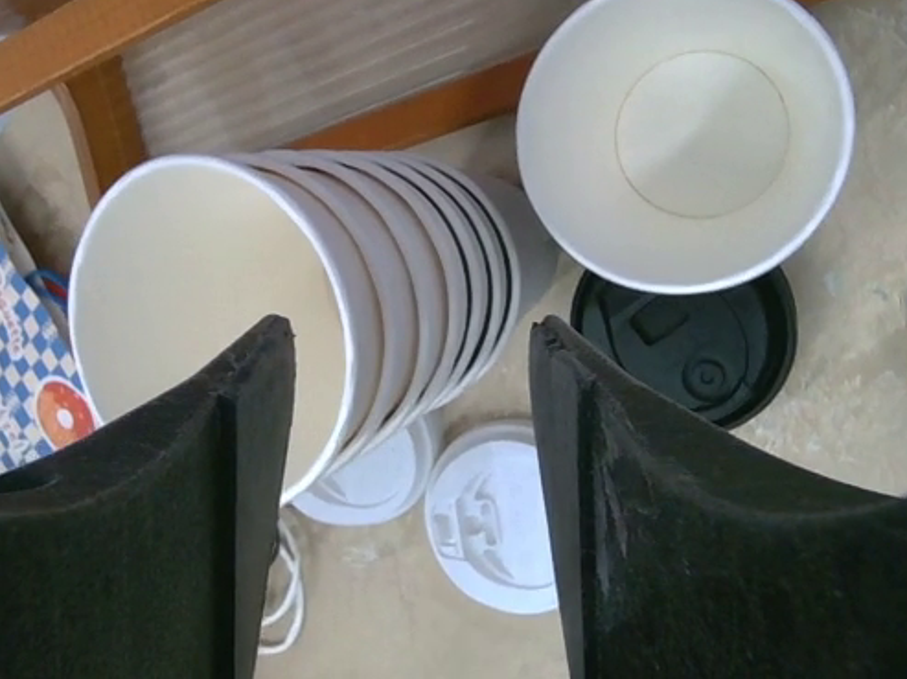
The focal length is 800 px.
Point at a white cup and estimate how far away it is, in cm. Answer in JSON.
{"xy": [688, 100], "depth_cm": 29.5}
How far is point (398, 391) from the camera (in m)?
0.197
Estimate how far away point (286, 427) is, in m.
0.134
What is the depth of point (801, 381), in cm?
33.2
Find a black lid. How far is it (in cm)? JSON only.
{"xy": [705, 346], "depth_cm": 30.9}
